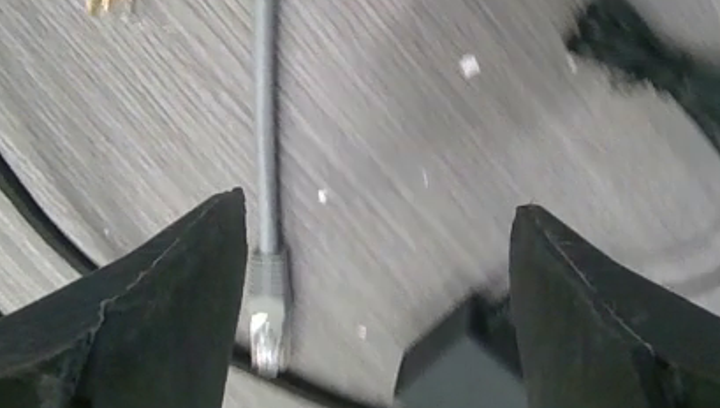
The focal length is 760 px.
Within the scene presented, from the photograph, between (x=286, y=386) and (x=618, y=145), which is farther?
(x=286, y=386)

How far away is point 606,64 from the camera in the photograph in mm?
209

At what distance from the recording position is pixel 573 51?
0.693ft

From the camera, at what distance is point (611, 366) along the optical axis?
81 mm

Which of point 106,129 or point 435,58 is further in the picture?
point 106,129

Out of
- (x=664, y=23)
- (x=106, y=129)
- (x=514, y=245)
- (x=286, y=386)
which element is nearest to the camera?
(x=514, y=245)

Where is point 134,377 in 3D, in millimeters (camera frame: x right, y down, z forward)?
(-25, 19, 89)

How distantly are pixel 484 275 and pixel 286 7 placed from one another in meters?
0.10

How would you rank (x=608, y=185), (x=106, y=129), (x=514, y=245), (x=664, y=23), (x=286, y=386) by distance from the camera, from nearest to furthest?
(x=514, y=245) → (x=664, y=23) → (x=608, y=185) → (x=106, y=129) → (x=286, y=386)

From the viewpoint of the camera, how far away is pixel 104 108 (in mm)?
246

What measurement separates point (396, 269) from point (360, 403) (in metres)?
0.05

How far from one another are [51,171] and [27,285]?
0.05m

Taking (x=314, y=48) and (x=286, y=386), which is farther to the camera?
(x=286, y=386)

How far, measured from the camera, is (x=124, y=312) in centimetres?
9.1

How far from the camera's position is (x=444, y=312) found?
9.91 inches

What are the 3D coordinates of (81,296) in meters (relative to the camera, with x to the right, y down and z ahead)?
(-0.034, 0.011, 0.097)

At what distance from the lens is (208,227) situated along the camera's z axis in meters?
0.12

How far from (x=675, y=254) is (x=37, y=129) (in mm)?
207

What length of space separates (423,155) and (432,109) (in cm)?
1.5

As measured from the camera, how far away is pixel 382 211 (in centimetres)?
24.2

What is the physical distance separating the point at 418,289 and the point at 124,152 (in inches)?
4.17

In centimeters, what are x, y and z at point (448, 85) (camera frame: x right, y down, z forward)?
(2.6, -3.5, 22.2)

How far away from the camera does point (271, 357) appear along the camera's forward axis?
261 millimetres
